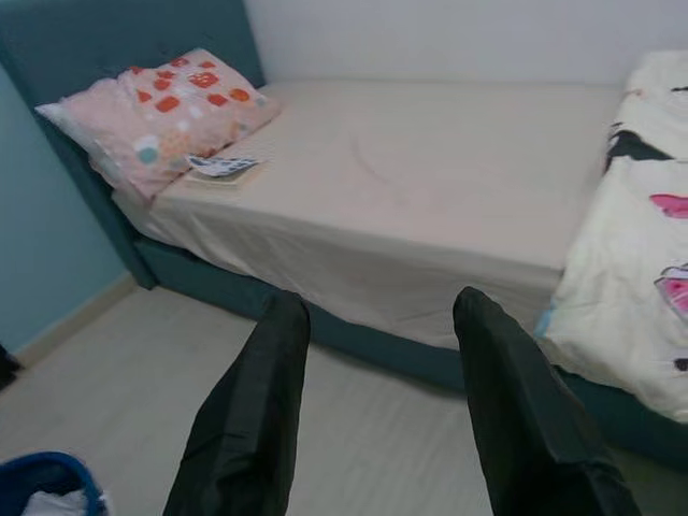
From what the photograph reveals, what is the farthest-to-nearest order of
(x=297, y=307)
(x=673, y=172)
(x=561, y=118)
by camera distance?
(x=561, y=118), (x=673, y=172), (x=297, y=307)

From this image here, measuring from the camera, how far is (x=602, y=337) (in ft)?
1.929

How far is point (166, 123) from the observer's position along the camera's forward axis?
3.887ft

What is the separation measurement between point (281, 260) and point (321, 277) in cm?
11.7

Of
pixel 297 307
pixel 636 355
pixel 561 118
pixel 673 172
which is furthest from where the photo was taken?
pixel 561 118

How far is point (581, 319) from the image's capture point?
61.6cm

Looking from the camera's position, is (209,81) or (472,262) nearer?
(472,262)

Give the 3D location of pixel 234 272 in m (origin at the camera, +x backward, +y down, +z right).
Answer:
(-1.114, 0.037, -0.286)

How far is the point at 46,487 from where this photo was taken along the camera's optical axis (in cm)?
74.2

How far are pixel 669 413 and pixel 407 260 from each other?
417mm

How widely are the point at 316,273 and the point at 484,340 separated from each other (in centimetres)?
85.0

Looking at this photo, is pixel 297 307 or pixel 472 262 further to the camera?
pixel 472 262

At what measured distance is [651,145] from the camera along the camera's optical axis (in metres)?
0.822

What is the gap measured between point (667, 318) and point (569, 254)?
15.2 cm

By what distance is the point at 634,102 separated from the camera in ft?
3.040

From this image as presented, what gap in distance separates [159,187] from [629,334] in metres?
1.077

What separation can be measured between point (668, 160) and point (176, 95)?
1189 millimetres

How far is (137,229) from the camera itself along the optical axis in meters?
1.313

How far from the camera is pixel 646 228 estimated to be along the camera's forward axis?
688 millimetres

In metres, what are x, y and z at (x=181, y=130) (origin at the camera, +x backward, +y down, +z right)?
(-1.195, -0.346, -0.454)

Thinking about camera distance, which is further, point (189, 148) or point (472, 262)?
point (189, 148)

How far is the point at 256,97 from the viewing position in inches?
54.35

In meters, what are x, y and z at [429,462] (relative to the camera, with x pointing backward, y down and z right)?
(-0.869, 0.405, 0.161)
